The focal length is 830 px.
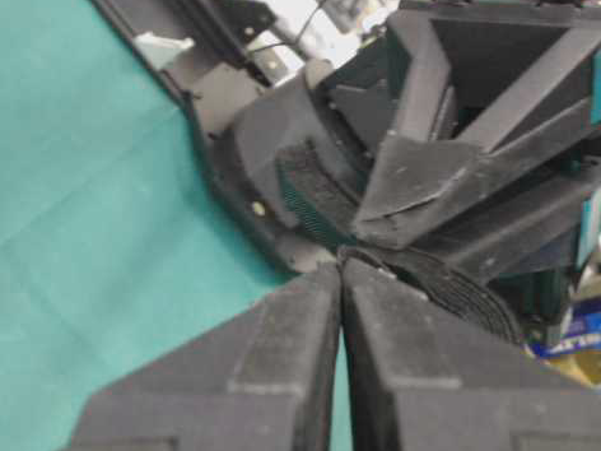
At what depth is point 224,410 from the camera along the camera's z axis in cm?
7.6

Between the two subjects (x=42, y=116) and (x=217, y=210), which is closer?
(x=42, y=116)

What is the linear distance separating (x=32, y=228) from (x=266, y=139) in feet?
0.72

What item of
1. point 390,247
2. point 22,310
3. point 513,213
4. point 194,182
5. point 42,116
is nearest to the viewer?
point 390,247

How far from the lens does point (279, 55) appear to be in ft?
2.67

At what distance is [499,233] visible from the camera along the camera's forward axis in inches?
7.63

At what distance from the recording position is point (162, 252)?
509 mm

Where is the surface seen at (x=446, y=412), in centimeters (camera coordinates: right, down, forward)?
(1.3, 1.7, 7.5)

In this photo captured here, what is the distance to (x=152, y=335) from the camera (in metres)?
0.46

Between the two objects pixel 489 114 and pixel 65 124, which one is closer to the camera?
pixel 489 114

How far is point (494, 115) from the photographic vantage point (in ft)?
0.60

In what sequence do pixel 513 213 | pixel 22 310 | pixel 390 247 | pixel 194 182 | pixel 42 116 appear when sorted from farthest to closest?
1. pixel 194 182
2. pixel 42 116
3. pixel 22 310
4. pixel 513 213
5. pixel 390 247

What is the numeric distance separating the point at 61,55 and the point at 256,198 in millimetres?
164

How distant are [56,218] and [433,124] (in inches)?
11.81

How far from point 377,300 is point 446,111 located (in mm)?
96

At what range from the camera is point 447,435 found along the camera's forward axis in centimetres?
7.2

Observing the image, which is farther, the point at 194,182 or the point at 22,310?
the point at 194,182

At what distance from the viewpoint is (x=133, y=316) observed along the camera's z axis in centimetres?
45.7

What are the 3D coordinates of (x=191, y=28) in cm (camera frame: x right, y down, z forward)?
(-9.1, -16.5, 70.6)

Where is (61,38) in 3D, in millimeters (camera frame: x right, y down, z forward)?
(-152, -119, 541)

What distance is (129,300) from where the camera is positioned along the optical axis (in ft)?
1.51

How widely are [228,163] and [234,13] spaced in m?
0.23

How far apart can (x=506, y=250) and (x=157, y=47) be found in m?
0.46
